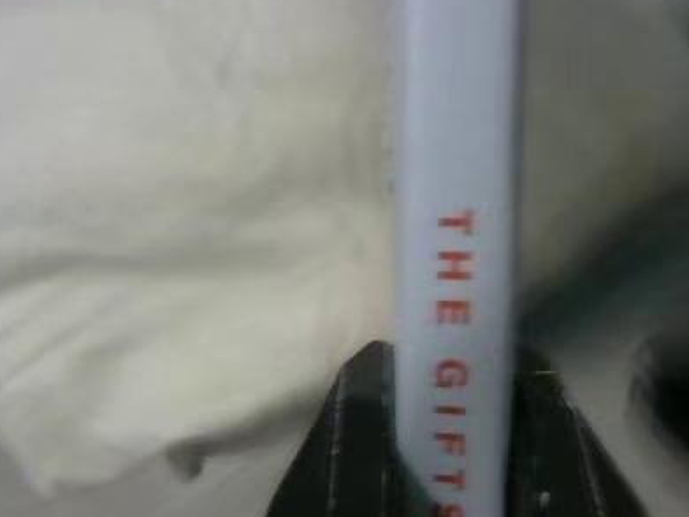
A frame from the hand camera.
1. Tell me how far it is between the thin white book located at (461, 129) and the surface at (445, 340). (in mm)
Roughly 21mm.
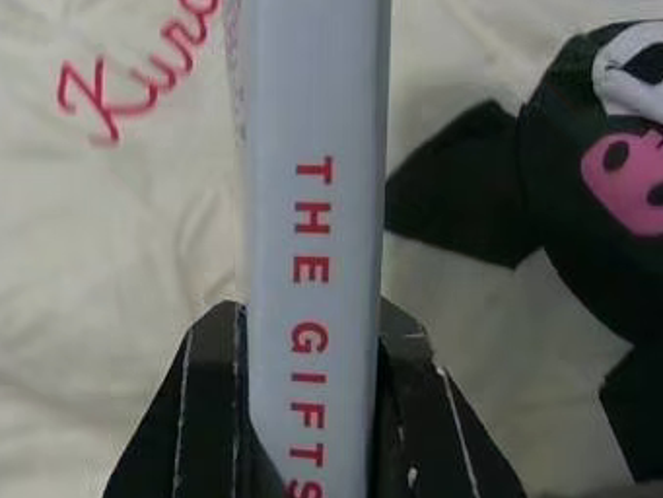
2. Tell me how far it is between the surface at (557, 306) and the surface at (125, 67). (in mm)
Roughly 207mm.
